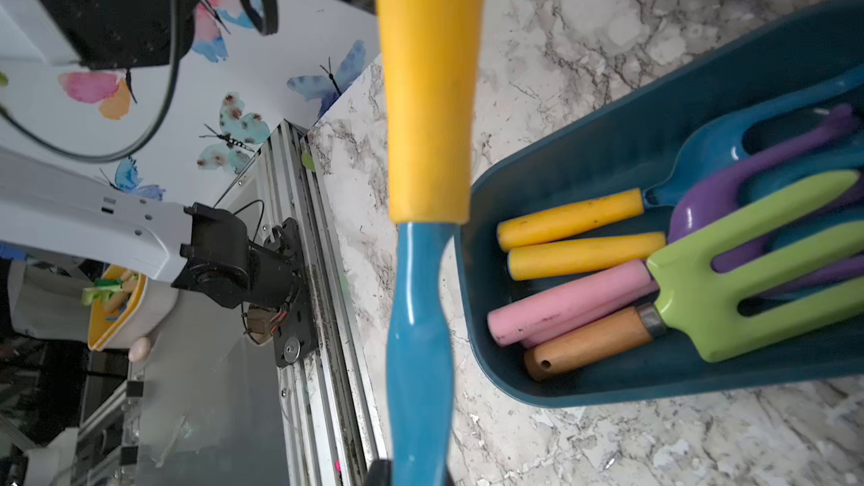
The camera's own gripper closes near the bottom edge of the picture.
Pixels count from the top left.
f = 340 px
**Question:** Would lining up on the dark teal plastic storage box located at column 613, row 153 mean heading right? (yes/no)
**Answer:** Yes

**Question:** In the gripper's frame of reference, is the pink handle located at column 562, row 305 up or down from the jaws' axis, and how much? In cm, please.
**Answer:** Down 2.4 centimeters.

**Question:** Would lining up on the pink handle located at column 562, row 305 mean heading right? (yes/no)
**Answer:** Yes

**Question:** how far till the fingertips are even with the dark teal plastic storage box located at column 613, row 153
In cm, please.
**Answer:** Approx. 19.9 centimeters.

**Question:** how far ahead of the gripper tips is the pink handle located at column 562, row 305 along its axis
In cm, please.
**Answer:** Approx. 13.4 centimeters.

